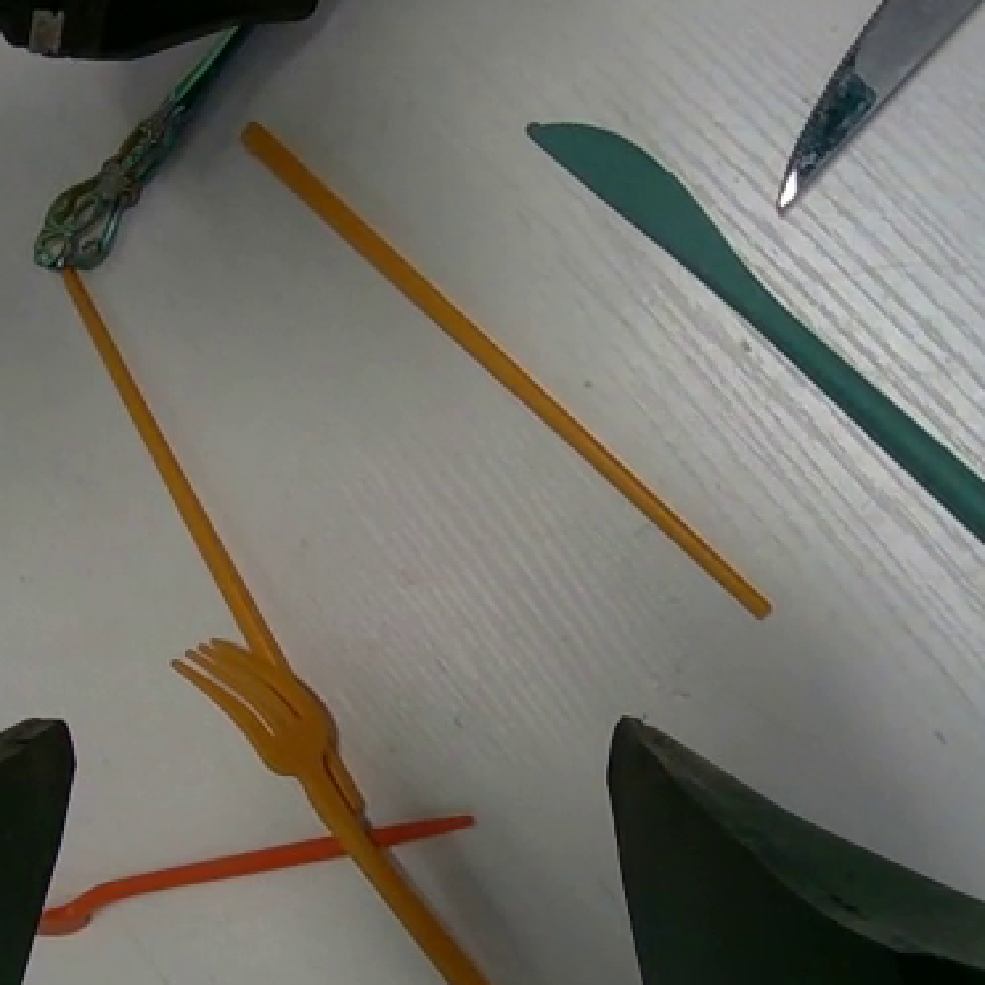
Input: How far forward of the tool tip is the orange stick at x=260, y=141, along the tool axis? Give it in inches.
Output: 7.9 in
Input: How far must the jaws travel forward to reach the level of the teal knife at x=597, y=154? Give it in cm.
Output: 16.6 cm
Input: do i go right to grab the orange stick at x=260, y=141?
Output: no
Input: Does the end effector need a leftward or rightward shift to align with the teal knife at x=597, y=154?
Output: right
